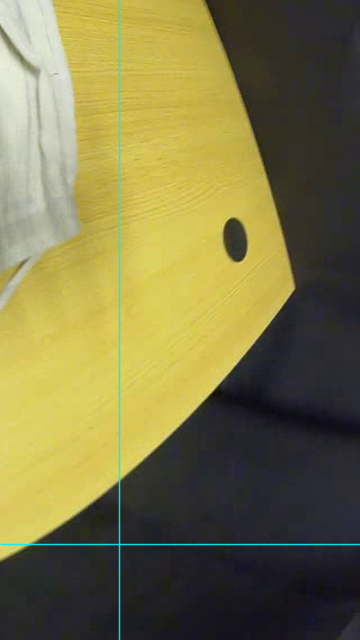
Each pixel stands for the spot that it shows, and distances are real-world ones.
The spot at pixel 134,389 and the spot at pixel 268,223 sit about 316 mm from each other.
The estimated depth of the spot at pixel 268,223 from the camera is 485 mm.
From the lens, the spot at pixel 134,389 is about 318 mm away.
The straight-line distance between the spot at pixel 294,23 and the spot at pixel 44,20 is 321 mm.
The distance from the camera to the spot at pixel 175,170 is 337 mm.
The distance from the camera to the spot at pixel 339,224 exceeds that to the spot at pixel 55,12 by 223 mm.
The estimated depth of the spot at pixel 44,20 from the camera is 186 mm.
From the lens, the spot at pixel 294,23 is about 290 mm away.
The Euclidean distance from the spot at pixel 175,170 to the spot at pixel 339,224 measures 259 mm.
